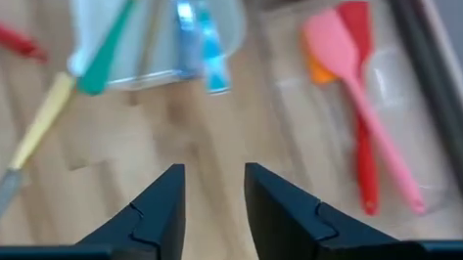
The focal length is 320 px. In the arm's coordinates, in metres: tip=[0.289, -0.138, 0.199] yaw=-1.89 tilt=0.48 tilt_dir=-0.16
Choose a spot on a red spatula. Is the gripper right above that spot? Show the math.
Red spatula: pixel (353, 10)
Going straight down, the gripper lands at: (218, 167)
Offset right in the picture ≈ 0.137 m
Offset up in the picture ≈ 0.156 m
Picture right, in the arm's axes = (cos(yaw), sin(yaw)) = (cos(-1.89), sin(-1.89)) = (-0.314, -0.949)
Picture up, in the arm's axes = (-sin(yaw), cos(yaw)) = (0.949, -0.314)
Move = offset right × picture right + offset up × picture up = 0.137 × (-0.314, -0.949) + 0.156 × (0.949, -0.314) = (0.105, -0.179) m
Target = tip + move = (0.289, -0.138) + (0.105, -0.179) = (0.394, -0.317) m
Distance to move = √(0.105² + (-0.179)²) = 0.208 m
Lined up (within 0.02 m)? 0.208 ≥ 0.02, so no
